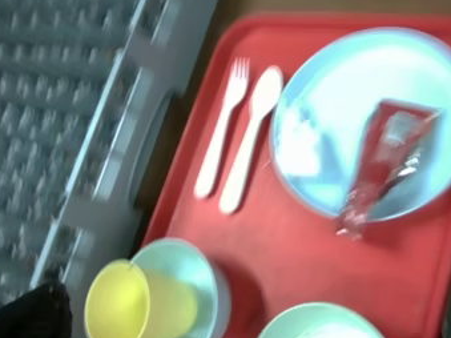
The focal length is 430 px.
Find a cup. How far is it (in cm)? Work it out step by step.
Position in the image: (132, 324)
Endpoints: (84, 318), (190, 287)
Apparent size = sqrt((190 - 84)**2 + (318 - 287)**2) = 110 px
Physical size ~ 9.6 cm
Distance from the camera = focal length * physical size / apparent size = 430 * 9.6 / 110 = 37.5 cm
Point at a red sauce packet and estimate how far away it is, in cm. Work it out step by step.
Position in the image: (401, 121)
Endpoints: (336, 220), (412, 106)
Apparent size = sqrt((412 - 336)**2 + (220 - 106)**2) = 137 px
Physical size ~ 12.3 cm
Distance from the camera = focal length * physical size / apparent size = 430 * 12.3 / 137 = 38.6 cm
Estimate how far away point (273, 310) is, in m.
0.393
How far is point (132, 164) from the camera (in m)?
0.483
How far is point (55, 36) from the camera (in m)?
0.640
